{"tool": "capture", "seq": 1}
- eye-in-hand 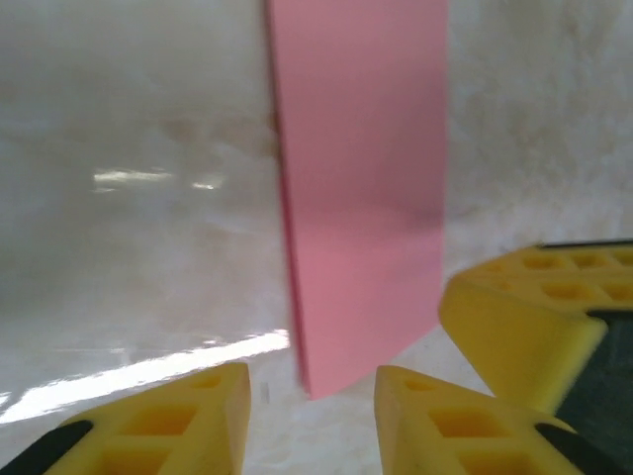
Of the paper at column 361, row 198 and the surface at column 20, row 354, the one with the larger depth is the paper at column 361, row 198.
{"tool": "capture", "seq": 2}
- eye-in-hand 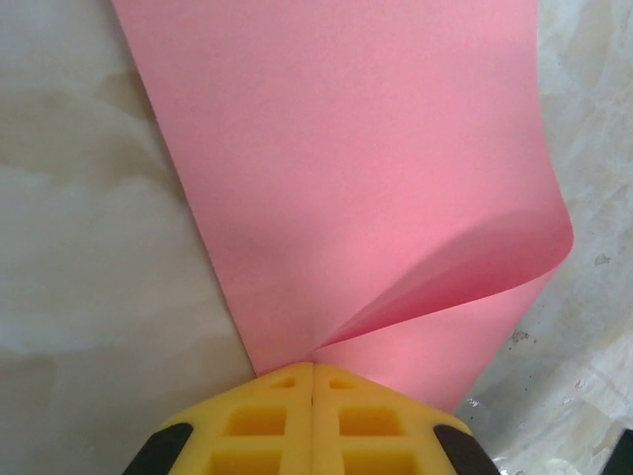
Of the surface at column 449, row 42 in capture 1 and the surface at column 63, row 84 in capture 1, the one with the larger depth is the surface at column 449, row 42 in capture 1.
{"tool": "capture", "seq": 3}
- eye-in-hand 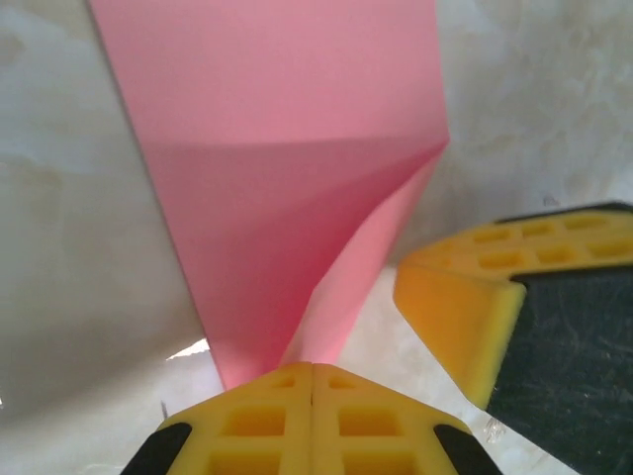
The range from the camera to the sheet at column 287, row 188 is eleven centimetres.
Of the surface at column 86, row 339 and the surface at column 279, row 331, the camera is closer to the surface at column 86, row 339.
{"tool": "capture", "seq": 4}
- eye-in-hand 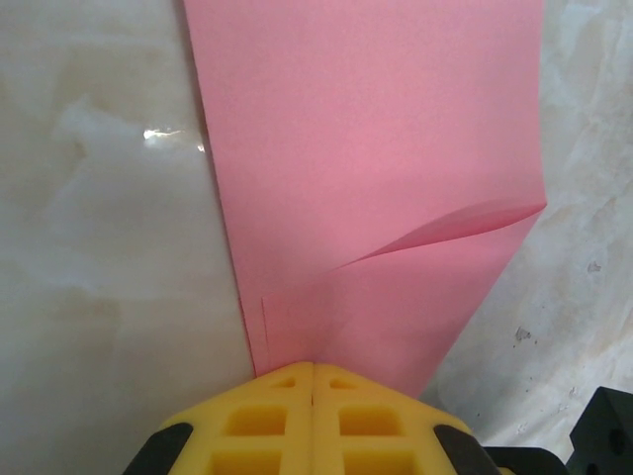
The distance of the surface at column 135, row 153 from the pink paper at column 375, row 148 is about five centimetres.
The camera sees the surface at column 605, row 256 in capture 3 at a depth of eight centimetres.
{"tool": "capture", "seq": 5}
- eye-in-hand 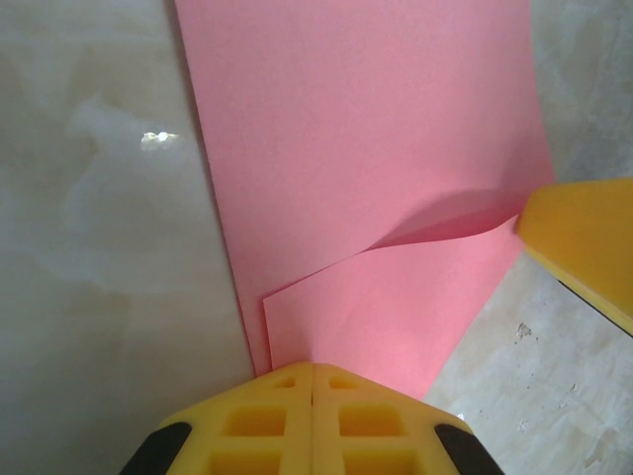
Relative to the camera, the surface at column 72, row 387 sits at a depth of seven centimetres.
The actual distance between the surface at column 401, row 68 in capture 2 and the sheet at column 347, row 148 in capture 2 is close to two centimetres.
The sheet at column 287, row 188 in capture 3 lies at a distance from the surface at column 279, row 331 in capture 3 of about four centimetres.
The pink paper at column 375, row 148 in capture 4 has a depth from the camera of nine centimetres.
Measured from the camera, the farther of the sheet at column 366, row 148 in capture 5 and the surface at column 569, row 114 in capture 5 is the surface at column 569, row 114 in capture 5.
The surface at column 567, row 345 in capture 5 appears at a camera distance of eighteen centimetres.
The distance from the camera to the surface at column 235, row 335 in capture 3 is eleven centimetres.
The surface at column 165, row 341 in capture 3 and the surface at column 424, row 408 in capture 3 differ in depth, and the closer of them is the surface at column 424, row 408 in capture 3.
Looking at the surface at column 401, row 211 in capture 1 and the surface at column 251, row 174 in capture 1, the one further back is the surface at column 401, row 211 in capture 1.
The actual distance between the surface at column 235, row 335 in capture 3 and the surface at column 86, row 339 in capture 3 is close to four centimetres.
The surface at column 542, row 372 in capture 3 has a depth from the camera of eight centimetres.
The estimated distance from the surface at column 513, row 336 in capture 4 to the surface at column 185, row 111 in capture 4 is fourteen centimetres.
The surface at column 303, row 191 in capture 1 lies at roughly sixteen centimetres from the camera.
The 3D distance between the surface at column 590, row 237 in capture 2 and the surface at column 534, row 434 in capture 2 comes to ten centimetres.
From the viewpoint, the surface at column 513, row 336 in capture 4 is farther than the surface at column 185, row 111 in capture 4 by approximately eight centimetres.
